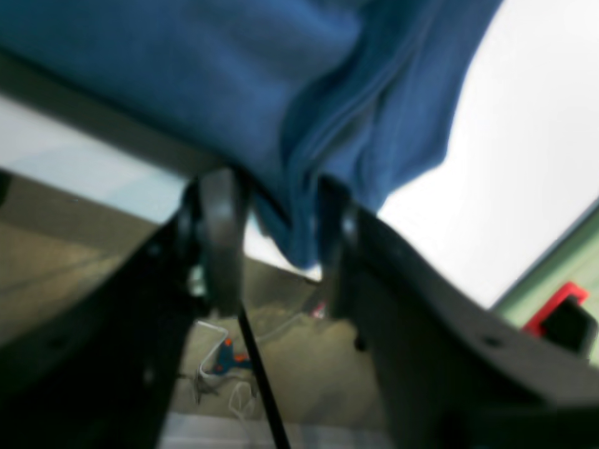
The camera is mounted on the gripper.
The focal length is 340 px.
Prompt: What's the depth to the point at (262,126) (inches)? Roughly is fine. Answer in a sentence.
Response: The estimated depth of the point at (262,126) from the camera is 4 inches.

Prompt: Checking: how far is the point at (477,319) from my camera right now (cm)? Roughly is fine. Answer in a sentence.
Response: The camera sees the point at (477,319) at a depth of 6 centimeters.

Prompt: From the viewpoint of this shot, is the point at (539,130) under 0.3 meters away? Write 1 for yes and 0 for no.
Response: 1

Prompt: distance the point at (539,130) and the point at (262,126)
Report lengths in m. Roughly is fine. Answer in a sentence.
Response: The real-world distance between the point at (539,130) and the point at (262,126) is approximately 0.12 meters.

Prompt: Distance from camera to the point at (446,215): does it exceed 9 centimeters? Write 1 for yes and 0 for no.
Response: 1

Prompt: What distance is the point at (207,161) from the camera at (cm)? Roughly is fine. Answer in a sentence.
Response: The camera sees the point at (207,161) at a depth of 11 centimeters.

